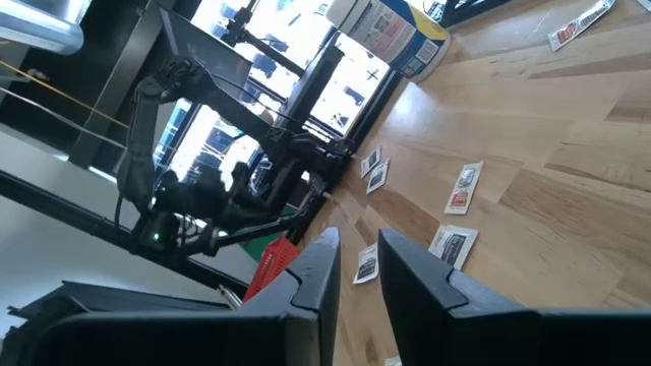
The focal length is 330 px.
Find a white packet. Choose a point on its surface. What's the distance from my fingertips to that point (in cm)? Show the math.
Where the fingertips would meet: at (363, 241), depth ≈ 10.9 cm
White packet: at (460, 199), depth ≈ 34.3 cm
Ahead = object depth - fingertip depth = 34.3 - 10.9 = 23.4 cm
Right of the fingertips ≈ 12.2 cm
Down from the fingertips ≈ -0.3 cm
Total distance = √(ahead² + right² + down²) = √(23.4² + 12.2² + (-0.3)²) = 26.4 cm
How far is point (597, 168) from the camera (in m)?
0.230
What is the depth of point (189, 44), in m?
1.044
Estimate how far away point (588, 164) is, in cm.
23.8
